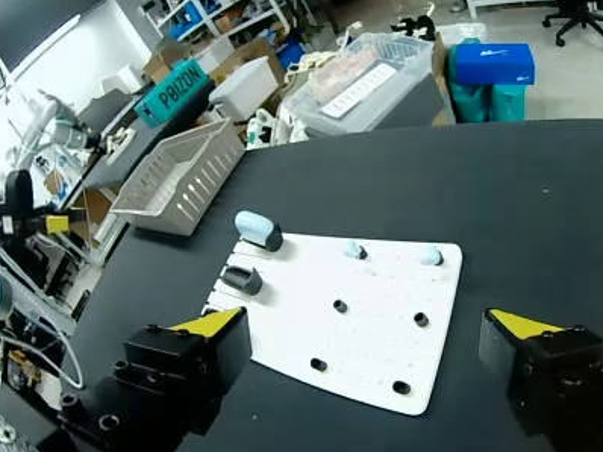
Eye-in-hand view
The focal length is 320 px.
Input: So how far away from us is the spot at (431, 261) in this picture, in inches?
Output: 10.8 in
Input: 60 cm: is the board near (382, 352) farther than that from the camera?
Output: No
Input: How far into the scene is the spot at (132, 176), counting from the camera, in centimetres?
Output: 75.9 cm
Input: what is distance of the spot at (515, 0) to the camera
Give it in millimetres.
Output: 1770 mm
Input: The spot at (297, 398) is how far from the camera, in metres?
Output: 0.274 m
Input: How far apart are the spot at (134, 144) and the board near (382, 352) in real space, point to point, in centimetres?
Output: 167.0 cm
